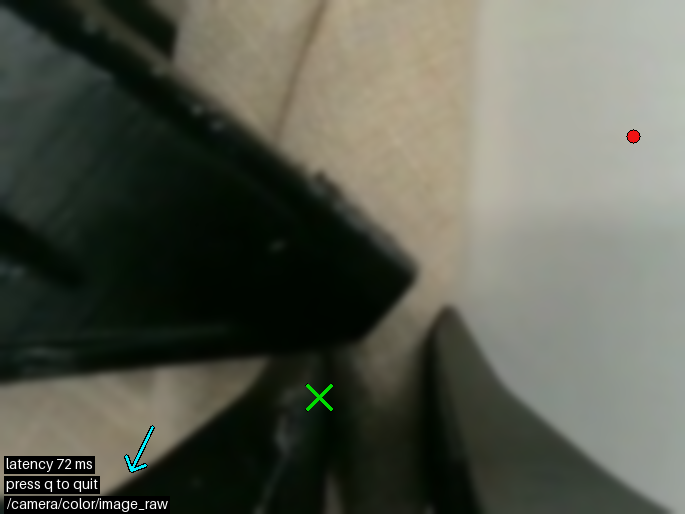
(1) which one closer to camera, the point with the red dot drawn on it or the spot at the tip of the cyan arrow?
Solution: point with the red dot drawn on it
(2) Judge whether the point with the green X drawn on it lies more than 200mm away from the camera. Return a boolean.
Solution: False
